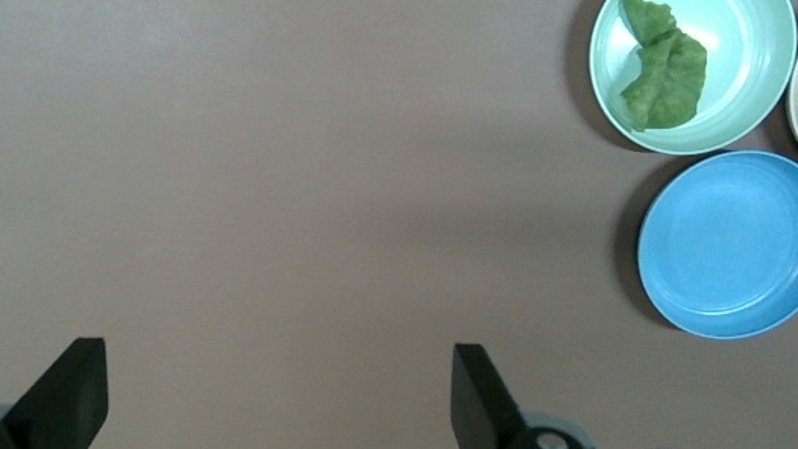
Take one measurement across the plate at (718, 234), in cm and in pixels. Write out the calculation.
Physical size ≈ 19.0 cm
Edge pixels: (717, 155), (717, 337)
Apparent size = 337 − 155 = 182 px
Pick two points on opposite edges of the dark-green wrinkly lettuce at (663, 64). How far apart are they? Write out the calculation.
Physical size ≈ 11.8 cm
Edge pixels: (663, 4), (665, 127)
Apparent size = √((665 − 663)² + (127 − 4)²) = 123 px
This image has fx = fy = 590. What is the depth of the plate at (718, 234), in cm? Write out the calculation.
Distance from the camera = focal length × physical size ÷ apparent size = 590 × 19.0 ÷ 182 = 61.6 cm
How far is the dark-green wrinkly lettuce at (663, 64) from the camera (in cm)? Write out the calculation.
Distance from the camera = focal length × physical size ÷ apparent size = 590 × 11.8 ÷ 123 = 56.6 cm
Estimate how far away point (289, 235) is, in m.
0.60
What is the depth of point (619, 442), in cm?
64.1
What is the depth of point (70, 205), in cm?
59.1
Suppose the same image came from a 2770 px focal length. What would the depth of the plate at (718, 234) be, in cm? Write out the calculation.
Distance from the camera = focal length × physical size ÷ apparent size = 2770 × 19.0 ÷ 182 = 289.2 cm
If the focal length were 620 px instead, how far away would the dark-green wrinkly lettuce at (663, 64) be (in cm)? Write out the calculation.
Distance from the camera = focal length × physical size ÷ apparent size = 620 × 11.8 ÷ 123 = 59.5 cm
